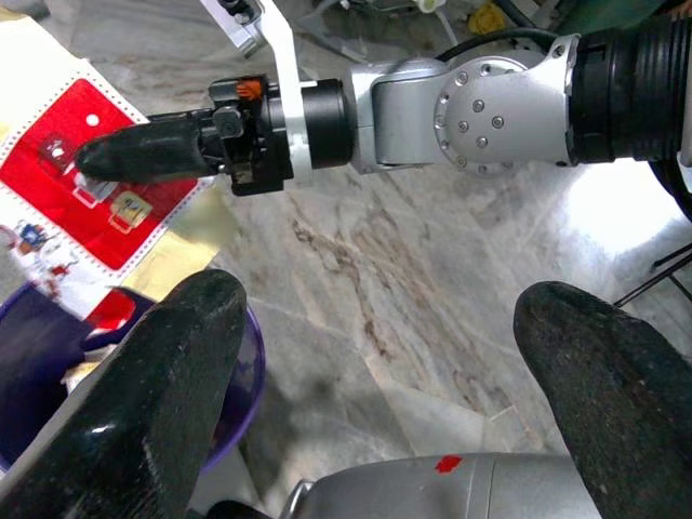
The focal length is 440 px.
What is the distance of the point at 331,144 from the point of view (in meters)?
0.241

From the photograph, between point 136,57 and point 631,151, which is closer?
point 631,151

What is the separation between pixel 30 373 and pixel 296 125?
504mm

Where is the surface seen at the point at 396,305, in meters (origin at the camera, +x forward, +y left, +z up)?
(1.024, -0.115, -0.105)

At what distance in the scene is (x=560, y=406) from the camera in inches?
3.36

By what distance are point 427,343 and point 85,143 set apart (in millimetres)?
871

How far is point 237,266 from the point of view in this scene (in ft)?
2.969

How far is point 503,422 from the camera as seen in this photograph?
3.198ft

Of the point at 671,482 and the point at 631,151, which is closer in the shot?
the point at 671,482

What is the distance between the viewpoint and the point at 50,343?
542mm

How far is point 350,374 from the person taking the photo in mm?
883

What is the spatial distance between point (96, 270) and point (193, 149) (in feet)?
0.359

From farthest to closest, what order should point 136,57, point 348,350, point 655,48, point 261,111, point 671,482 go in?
point 136,57
point 348,350
point 261,111
point 655,48
point 671,482

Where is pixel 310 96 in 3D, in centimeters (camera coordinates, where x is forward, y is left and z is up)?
(23.2, 1.9, 8.7)

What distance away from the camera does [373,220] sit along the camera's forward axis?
3.785ft

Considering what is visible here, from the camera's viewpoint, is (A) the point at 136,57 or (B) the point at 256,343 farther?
(A) the point at 136,57

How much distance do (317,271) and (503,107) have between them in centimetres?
80.1

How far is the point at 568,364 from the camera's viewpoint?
0.263ft

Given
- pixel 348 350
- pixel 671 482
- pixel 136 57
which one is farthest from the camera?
pixel 136 57

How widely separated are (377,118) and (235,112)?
7.4cm

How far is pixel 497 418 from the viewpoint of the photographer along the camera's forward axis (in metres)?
0.974

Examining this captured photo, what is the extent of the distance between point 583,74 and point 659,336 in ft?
0.495

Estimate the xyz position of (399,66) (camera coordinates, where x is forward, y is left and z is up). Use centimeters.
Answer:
(22.5, -2.7, 10.0)
